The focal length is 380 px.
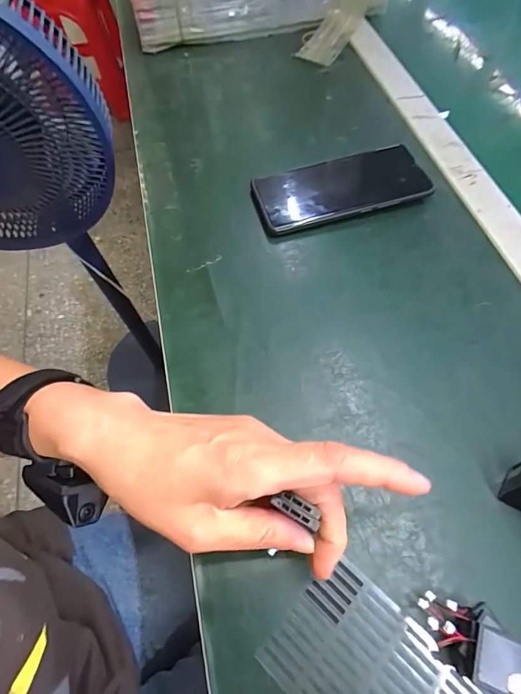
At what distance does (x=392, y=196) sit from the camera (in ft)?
1.175

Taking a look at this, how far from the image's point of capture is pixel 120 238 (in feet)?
4.170

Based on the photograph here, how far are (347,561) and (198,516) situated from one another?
0.347ft

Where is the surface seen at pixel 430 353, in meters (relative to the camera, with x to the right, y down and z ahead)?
(0.131, 0.005, 0.295)

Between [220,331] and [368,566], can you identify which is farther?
[220,331]

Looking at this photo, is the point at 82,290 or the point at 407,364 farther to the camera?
the point at 82,290

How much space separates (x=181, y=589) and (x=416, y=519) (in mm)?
260

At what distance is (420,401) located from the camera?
0.276 meters

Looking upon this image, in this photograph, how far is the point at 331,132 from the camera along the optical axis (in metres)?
0.422

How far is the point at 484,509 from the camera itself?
0.796 ft

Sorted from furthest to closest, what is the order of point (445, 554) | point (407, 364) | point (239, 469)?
point (407, 364), point (445, 554), point (239, 469)

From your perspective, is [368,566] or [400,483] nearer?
[400,483]

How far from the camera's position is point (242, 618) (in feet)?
0.715

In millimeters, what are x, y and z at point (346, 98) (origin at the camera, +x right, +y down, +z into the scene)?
(102, -295, 455)

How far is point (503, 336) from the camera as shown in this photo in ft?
0.978

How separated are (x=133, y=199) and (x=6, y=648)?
1.407 m

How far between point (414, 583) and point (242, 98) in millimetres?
541

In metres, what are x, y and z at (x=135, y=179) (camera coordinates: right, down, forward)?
(-0.458, -0.612, 1.405)

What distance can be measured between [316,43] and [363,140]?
20.1 centimetres

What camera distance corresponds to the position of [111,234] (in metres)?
1.286

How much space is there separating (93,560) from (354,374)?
0.318 m

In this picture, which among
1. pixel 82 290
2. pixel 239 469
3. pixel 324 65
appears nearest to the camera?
pixel 239 469

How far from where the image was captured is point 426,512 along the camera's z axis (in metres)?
0.243
